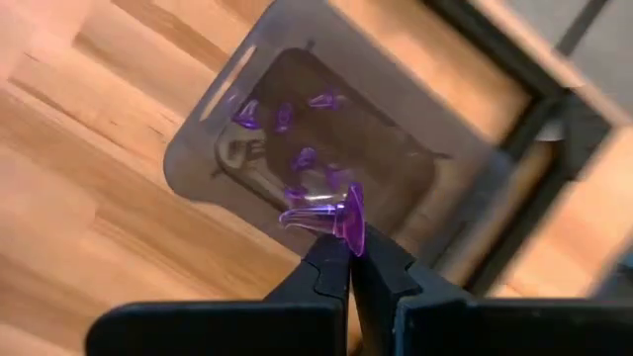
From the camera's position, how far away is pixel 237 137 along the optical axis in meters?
0.261

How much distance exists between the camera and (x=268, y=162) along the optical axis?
268mm

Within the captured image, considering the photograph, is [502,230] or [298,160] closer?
[298,160]

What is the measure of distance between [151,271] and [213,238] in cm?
5.9

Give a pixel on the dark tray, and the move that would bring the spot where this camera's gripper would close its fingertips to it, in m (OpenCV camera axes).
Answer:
[214,148], offset (-0.099, -0.042, 0.152)

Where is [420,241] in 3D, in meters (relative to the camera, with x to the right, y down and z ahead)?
(0.092, 0.060, 0.301)

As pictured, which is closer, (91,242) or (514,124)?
(91,242)

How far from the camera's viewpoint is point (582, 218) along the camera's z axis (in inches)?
12.45

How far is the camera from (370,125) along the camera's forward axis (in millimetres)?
273

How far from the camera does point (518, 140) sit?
28.3cm

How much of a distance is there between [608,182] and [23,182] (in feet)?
1.688

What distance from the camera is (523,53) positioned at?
26.7 centimetres

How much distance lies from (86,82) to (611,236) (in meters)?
0.504

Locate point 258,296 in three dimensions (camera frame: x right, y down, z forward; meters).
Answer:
(-0.058, 0.107, 0.289)

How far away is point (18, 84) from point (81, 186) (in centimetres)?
8.4

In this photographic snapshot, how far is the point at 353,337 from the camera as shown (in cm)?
30.9

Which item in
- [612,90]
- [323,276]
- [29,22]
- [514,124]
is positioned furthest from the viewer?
[612,90]

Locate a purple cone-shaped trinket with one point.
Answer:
[326,218]

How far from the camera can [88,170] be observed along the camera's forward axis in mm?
250
